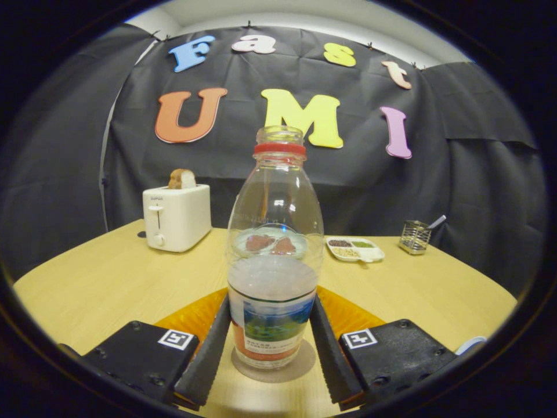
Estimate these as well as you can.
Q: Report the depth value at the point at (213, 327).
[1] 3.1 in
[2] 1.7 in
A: 1
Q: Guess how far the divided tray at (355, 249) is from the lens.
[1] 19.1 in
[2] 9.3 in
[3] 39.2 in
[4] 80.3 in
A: 1
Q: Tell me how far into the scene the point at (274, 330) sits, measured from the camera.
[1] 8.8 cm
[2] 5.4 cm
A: 1
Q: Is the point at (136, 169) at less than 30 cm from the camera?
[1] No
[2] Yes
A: 1
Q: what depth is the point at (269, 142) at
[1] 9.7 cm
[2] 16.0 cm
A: 1
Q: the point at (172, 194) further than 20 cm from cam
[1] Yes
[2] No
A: 1
